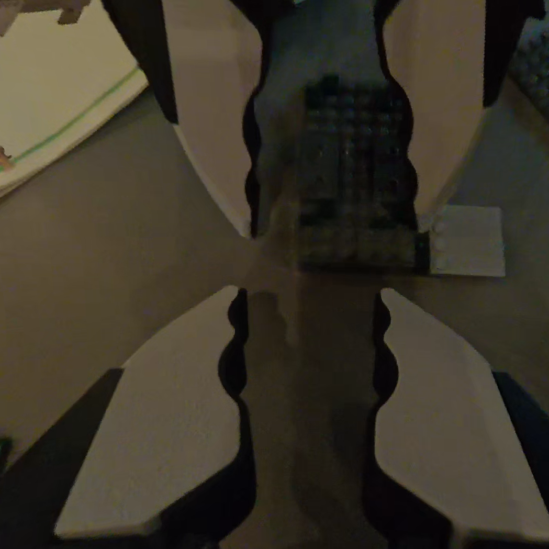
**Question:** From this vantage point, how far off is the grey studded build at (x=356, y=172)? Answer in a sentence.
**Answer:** The camera is separated from the grey studded build at (x=356, y=172) by 19.1 centimetres.

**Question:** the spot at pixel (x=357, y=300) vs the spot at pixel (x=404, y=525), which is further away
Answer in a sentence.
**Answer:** Out of the spot at pixel (x=357, y=300) and the spot at pixel (x=404, y=525), the one further from the camera is the spot at pixel (x=357, y=300).

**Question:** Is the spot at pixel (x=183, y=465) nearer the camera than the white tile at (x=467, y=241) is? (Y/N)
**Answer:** Y.

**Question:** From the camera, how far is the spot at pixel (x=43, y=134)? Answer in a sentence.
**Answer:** The spot at pixel (x=43, y=134) appears at a camera distance of 21.2 centimetres.

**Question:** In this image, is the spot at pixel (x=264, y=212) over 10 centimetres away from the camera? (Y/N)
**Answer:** Y.

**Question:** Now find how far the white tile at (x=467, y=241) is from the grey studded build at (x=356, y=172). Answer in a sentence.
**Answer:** Between the grey studded build at (x=356, y=172) and the white tile at (x=467, y=241), the distance is 5.8 centimetres.

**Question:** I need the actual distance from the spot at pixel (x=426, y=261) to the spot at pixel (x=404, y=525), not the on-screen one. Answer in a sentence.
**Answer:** The distance from the spot at pixel (x=426, y=261) to the spot at pixel (x=404, y=525) is 13.2 centimetres.

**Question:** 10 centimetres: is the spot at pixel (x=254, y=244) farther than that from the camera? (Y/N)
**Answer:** Y.

